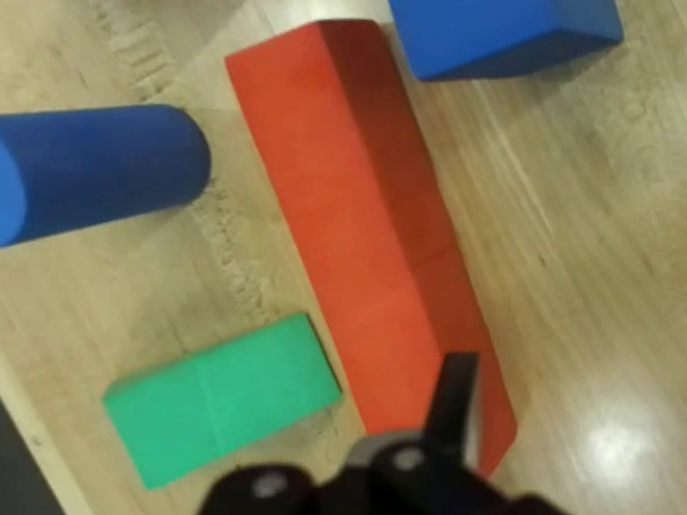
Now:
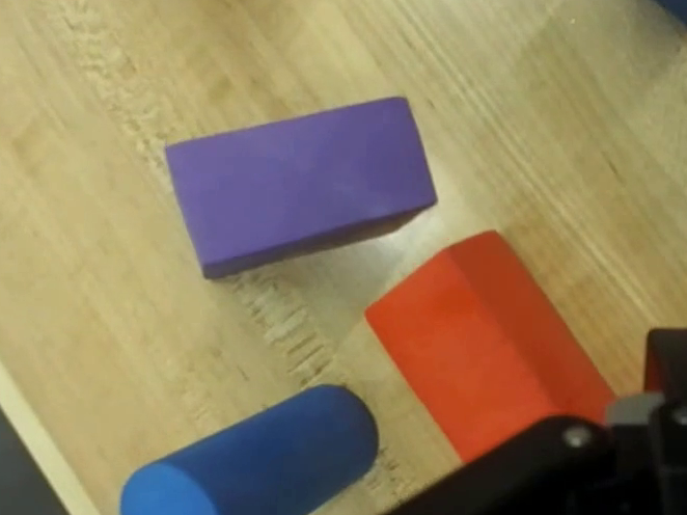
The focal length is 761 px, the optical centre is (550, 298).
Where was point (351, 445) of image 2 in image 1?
[180, 166]
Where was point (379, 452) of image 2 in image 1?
[210, 180]
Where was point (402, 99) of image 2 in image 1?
out of view
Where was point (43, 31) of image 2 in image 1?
out of view
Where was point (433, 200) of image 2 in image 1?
out of view
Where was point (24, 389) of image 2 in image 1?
out of view
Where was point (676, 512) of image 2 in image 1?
on the gripper
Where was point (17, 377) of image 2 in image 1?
out of view
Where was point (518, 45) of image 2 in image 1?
out of view
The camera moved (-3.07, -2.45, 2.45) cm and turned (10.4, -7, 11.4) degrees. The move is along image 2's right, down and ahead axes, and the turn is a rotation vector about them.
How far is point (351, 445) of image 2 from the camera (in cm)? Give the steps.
Match in image 1: (180, 166)
Lens distortion: small
Without the rotation = (180, 166) rotated by (-10.4, 7, -11.4) degrees = (286, 370)
Disparity in y = 370 − 445 = -75 px
Pixels from centre = 370 − 298 = 72 px
Depth = (focal length × move down − pixels from centre × move ahead) ÷ disparity = (761 × (-2.45) − 72 × 2.45) ÷ (-75) = (-1864.45 − 176.4) ÷ (-75) = -2040.85 ÷ (-75) = 27.2 cm
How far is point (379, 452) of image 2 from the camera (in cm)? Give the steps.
Match in image 1: (210, 180)
Lens distortion: small
Without the rotation = (210, 180) rotated by (-10.4, 7, -11.4) degrees = (315, 377)
Disparity in y = 377 − 452 = -75 px
Pixels from centre = 377 − 298 = 79 px
Depth = (focal length × move down − pixels from centre × move ahead) ÷ disparity = (761 × (-2.45) − 79 × 2.45) ÷ (-75) = (-1864.45 − 193.55) ÷ (-75) = -2058 ÷ (-75) = 27.4 cm
